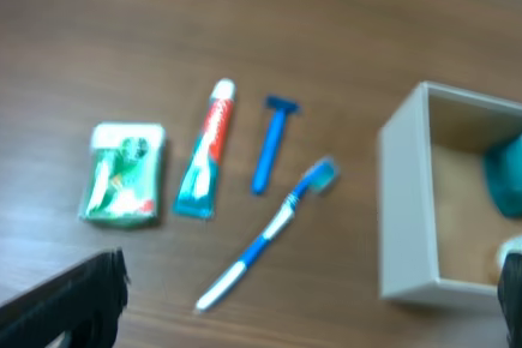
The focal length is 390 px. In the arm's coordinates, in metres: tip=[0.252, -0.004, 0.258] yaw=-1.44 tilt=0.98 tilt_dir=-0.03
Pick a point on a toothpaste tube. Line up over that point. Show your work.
Toothpaste tube: pixel (192, 204)
Going straight down, the gripper lands at: (237, 323)
Error right in the picture ≈ -0.052 m
Error up in the picture ≈ 0.098 m
Picture right, in the arm's axes = (cos(yaw), sin(yaw)) = (cos(-1.44), sin(-1.44)) = (0.130, -0.991)
Picture up, in the arm's axes = (-sin(yaw), cos(yaw)) = (0.991, 0.130)
Move = error right * picture right + error up * picture up = -0.052 * (0.130, -0.991) + 0.098 * (0.991, 0.130) = (0.090, 0.064) m
New position = tip + move = (0.252, -0.004) + (0.090, 0.064) = (0.342, 0.060) m
Distance to move = sqrt(0.090^2 + 0.064^2) = 0.110 m
Lined up already (within 0.02 m)? 0.110 >= 0.02, so no
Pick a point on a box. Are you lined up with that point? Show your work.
Box: pixel (419, 250)
Going straight down, the gripper lands at: (237, 323)
Error right in the picture ≈ 0.133 m
Error up in the picture ≈ 0.052 m
Picture right, in the arm's axes = (cos(yaw), sin(yaw)) = (cos(-1.44), sin(-1.44)) = (0.130, -0.991)
Picture up, in the arm's axes = (-sin(yaw), cos(yaw)) = (0.991, 0.130)
Move = error right * picture right + error up * picture up = 0.133 * (0.130, -0.991) + 0.052 * (0.991, 0.130) = (0.069, -0.125) m
New position = tip + move = (0.252, -0.004) + (0.069, -0.125) = (0.321, -0.129) m
Distance to move = sqrt(0.069^2 + (-0.125)^2) = 0.143 m
Lined up (within 0.02 m)? 0.143 >= 0.02, so no
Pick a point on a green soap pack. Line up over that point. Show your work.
Green soap pack: pixel (120, 198)
Going straight down, the gripper lands at: (237, 323)
Error right in the picture ≈ -0.109 m
Error up in the picture ≈ 0.091 m
Picture right, in the arm's axes = (cos(yaw), sin(yaw)) = (cos(-1.44), sin(-1.44)) = (0.130, -0.991)
Picture up, in the arm's axes = (-sin(yaw), cos(yaw)) = (0.991, 0.130)
Move = error right * picture right + error up * picture up = -0.109 * (0.130, -0.991) + 0.091 * (0.991, 0.130) = (0.076, 0.120) m
New position = tip + move = (0.252, -0.004) + (0.076, 0.120) = (0.328, 0.116) m
Distance to move = sqrt(0.076^2 + 0.120^2) = 0.142 m
Lined up already (within 0.02 m)? 0.142 >= 0.02, so no
